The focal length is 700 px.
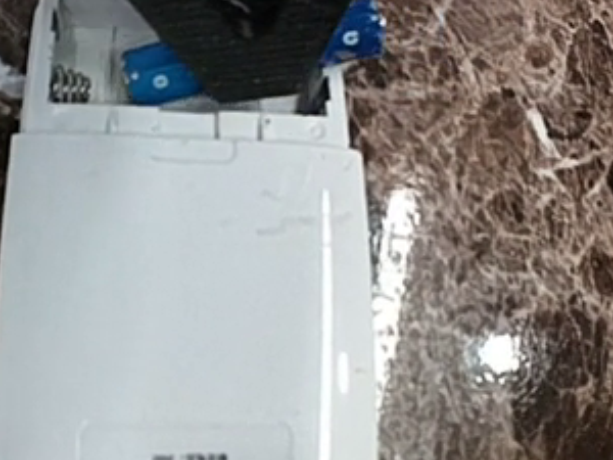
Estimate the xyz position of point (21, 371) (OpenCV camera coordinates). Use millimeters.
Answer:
(-38, 19, 87)

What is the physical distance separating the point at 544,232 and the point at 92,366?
0.09 m

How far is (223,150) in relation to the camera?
104mm

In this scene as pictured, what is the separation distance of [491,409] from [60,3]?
0.339 ft

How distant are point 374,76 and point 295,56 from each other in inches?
1.49

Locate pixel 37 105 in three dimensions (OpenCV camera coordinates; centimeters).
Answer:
(-4.1, -2.0, 10.2)

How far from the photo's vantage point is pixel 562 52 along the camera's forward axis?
15.2 centimetres

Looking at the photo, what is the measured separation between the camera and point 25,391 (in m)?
0.09

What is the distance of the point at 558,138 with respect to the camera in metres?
0.14

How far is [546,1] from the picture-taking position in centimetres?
15.6

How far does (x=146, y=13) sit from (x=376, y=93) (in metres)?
0.06

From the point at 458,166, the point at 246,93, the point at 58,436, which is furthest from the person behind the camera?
the point at 458,166

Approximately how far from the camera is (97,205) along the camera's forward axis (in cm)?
9.7

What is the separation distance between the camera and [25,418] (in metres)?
0.09

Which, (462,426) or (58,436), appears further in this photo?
(462,426)

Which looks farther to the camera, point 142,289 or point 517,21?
point 517,21

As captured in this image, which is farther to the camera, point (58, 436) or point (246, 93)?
point (246, 93)

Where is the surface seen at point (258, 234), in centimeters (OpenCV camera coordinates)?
(-0.7, 0.1, 10.1)

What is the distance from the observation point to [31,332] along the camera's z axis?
0.09 metres

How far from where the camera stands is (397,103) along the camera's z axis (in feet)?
0.44

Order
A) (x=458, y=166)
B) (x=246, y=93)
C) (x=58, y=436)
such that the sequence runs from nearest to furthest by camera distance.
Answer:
(x=58, y=436)
(x=246, y=93)
(x=458, y=166)

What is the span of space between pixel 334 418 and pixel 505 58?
3.54 inches

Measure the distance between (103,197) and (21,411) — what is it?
3.3 centimetres
